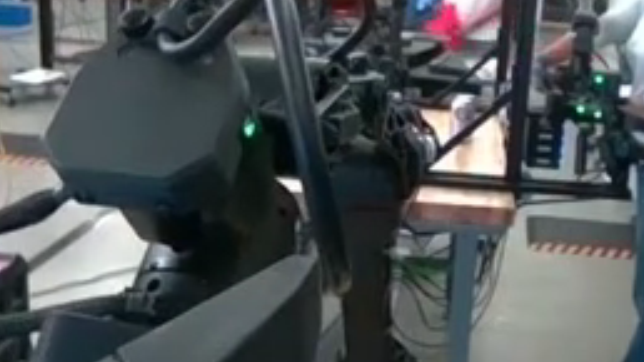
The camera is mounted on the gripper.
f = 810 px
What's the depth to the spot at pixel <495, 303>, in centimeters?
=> I'd say 318.9 centimeters.
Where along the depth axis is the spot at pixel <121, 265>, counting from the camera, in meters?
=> Maybe 3.702 meters.
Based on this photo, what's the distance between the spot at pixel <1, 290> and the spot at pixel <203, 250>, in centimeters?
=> roughly 256.2 centimeters
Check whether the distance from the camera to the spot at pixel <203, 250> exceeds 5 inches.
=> yes
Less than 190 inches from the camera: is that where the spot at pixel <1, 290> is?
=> yes
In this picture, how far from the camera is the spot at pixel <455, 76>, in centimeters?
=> Its depth is about 281.1 centimeters.
